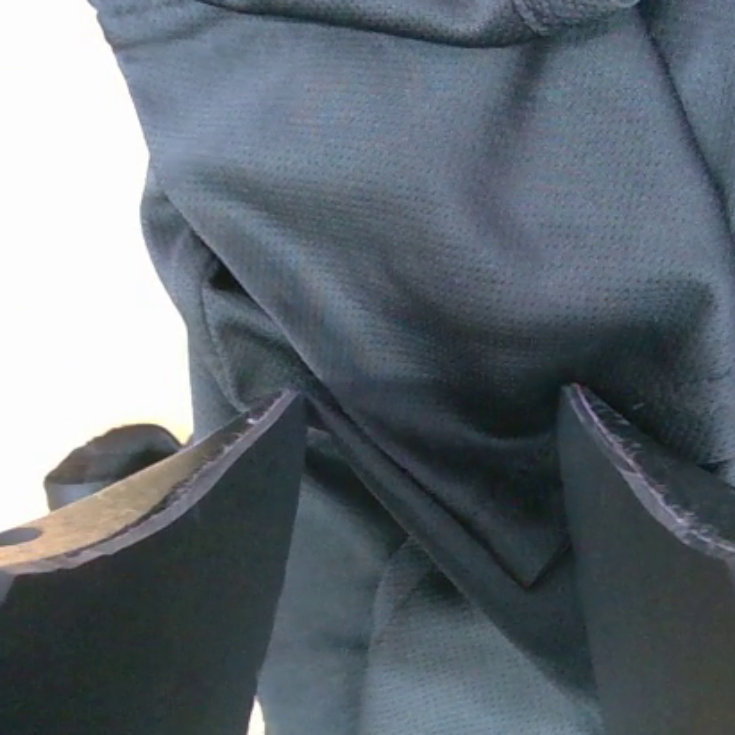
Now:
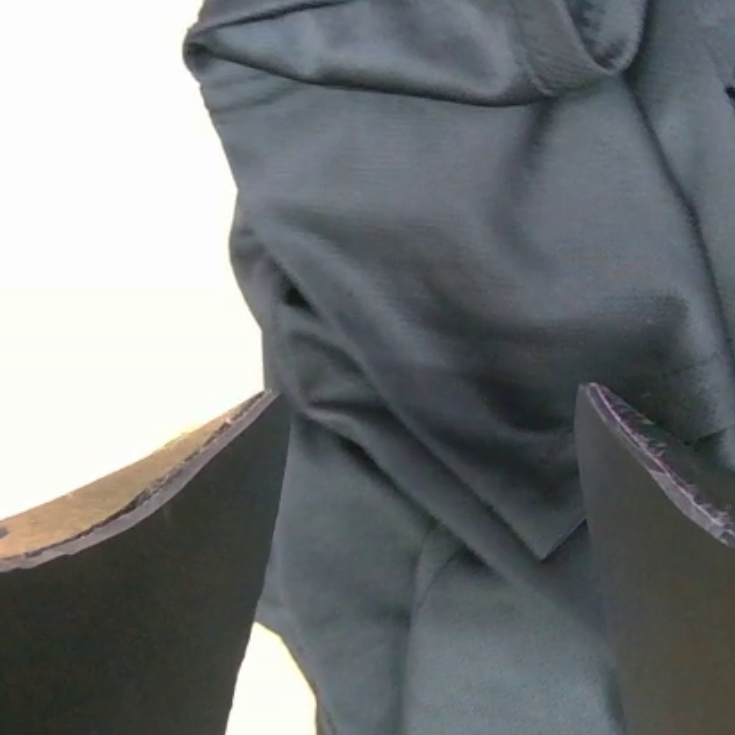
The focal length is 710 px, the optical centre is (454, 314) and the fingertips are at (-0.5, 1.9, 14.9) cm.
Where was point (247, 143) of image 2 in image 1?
[161, 88]
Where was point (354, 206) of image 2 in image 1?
[297, 171]
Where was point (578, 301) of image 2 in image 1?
[572, 299]
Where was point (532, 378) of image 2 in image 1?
[512, 383]
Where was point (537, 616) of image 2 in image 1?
[512, 658]
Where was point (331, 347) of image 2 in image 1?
[271, 341]
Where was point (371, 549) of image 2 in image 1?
[324, 573]
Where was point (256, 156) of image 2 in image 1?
[172, 104]
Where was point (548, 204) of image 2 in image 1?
[538, 176]
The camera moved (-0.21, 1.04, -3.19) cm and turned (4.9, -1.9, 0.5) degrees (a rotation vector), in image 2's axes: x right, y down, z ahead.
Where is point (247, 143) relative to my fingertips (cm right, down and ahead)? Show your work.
Match in image 1: (161, 88)
Lens distortion: small
Without the rotation = (161, 88) rotated by (-4.9, 1.9, -0.5) degrees = (193, 158)
Parallax in x = 193 - 247 = -54 px
Pixels from centre = 193 - 454 = -261 px
Depth = (focal length * move right - pixels from centre * move ahead) / parallax = (710 * (-0.21) - (-261) * (-3.19)) / (-54) = (-149.1 - 832.59) / (-54) = -981.69 / (-54) = 18.2 cm
Right of the camera = (x - centre x) * depth / focal length = (247 - 454) * 18.2 / 710 = -5.3 cm
Down from the camera = (y - centre y) * depth / focal length = (143 - 314) * 18.2 / 710 = -4.4 cm
Offset = (right, down, depth) - fingertips = (-5.3, -4.4, 18.2) - (-0.5, 1.9, 14.9) = (-4.8, -6.3, 3.3) cm
Would closing now pinch that exact spot? no
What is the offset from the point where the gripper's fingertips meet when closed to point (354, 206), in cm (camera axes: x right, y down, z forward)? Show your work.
Match in image 1: (297, 171)
Lens distortion: small
Without the rotation = (297, 171) rotated by (-4.9, 1.9, -0.5) degrees = (322, 235)
Parallax in x = 322 - 354 = -32 px
Pixels from centre = 322 - 454 = -132 px
Depth = (focal length * move right - pixels from centre * move ahead) / parallax = (710 * (-0.21) - (-132) * (-3.19)) / (-32) = (-149.1 - 421.08) / (-32) = -570.18 / (-32) = 17.8 cm
Right of the camera = (x - centre x) * depth / focal length = (354 - 454) * 17.8 / 710 = -2.5 cm
Down from the camera = (y - centre y) * depth / focal length = (206 - 314) * 17.8 / 710 = -2.7 cm
Offset = (right, down, depth) - fingertips = (-2.5, -2.7, 17.8) - (-0.5, 1.9, 14.9) = (-2.0, -4.6, 2.9) cm
Would closing now pinch that exact spot? no
